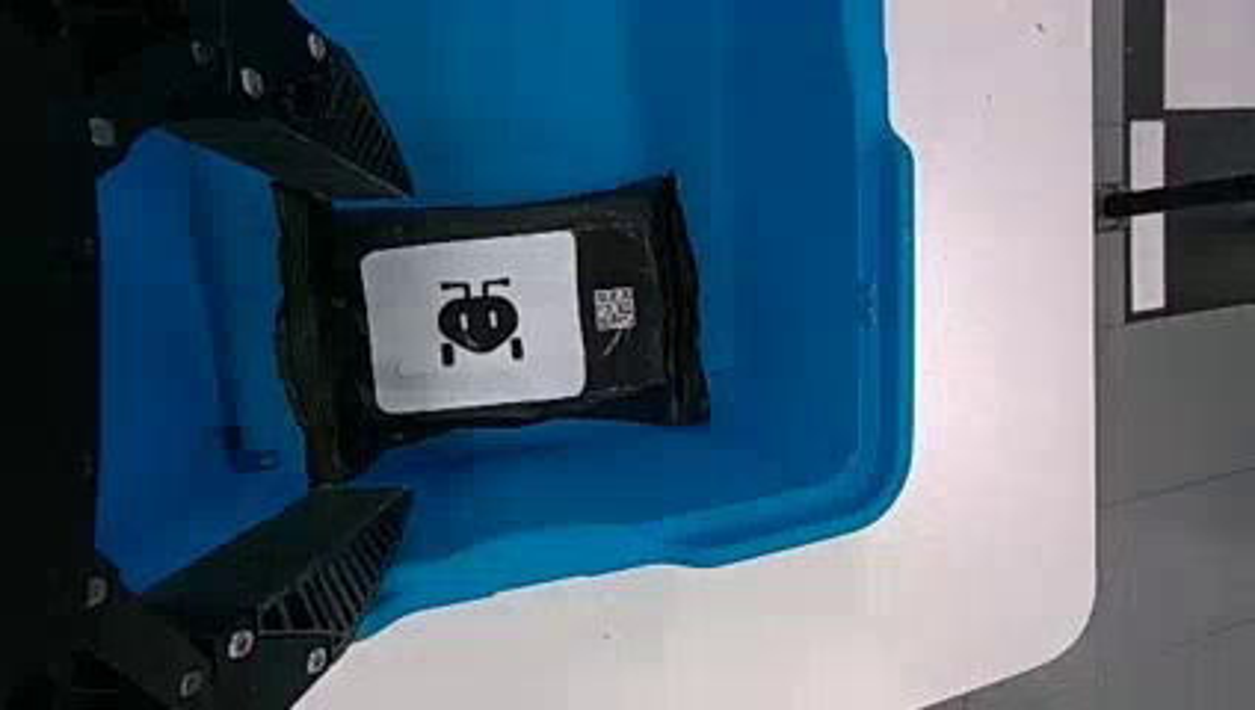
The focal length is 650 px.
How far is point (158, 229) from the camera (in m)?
0.187
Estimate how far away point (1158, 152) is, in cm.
139.6
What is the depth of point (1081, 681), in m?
1.458
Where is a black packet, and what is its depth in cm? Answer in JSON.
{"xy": [498, 318], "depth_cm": 20.3}
